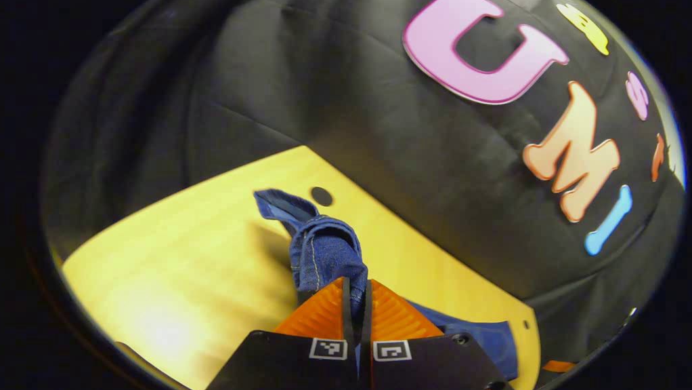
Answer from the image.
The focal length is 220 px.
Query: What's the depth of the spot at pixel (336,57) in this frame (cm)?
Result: 37.8 centimeters.
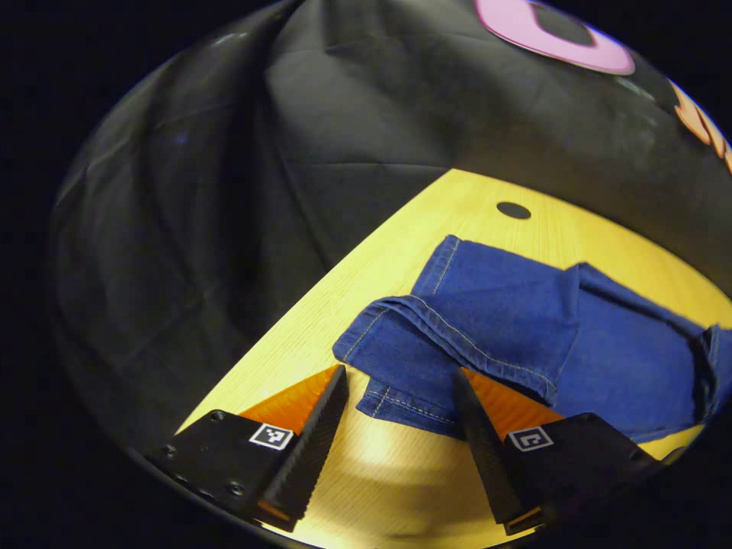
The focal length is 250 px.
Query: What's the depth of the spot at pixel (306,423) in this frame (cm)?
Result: 7.8 centimeters.
